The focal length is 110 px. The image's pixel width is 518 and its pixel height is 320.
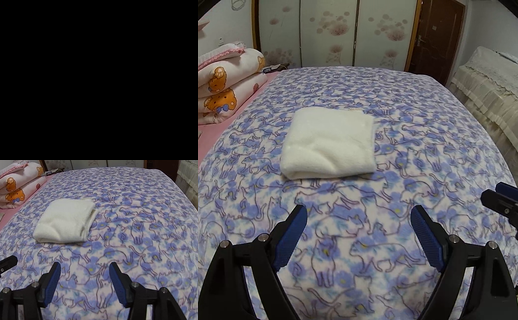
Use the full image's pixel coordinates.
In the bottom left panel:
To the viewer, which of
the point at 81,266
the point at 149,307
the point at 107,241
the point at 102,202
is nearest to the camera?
the point at 149,307

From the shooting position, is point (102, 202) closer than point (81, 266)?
No

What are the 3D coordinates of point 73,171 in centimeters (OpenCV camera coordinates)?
(-31.6, -92.9, 117.0)

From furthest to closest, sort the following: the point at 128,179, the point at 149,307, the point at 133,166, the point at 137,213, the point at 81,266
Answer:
the point at 133,166
the point at 128,179
the point at 137,213
the point at 81,266
the point at 149,307

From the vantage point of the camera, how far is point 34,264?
0.404 m

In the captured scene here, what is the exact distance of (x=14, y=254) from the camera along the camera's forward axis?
0.434 meters

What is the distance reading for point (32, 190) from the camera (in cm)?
91.3

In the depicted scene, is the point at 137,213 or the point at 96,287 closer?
the point at 96,287

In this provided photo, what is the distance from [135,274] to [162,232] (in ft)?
0.782

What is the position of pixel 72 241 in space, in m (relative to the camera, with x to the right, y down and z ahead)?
(-0.112, 0.007, 0.434)

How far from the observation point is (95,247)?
16.76 inches

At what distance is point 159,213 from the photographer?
509 mm

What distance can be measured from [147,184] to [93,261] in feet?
2.568

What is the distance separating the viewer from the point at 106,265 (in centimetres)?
37.8

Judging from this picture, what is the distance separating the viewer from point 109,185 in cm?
76.1

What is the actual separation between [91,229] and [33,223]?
1.314 feet

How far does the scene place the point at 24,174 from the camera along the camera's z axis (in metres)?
0.728

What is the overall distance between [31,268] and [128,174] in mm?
1155

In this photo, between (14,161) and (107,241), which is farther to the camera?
(14,161)

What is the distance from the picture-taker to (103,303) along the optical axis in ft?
0.973

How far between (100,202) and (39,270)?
493 millimetres

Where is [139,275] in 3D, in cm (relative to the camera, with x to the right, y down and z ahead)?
(14.7, 12.6, 34.5)

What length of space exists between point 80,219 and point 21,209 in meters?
0.627
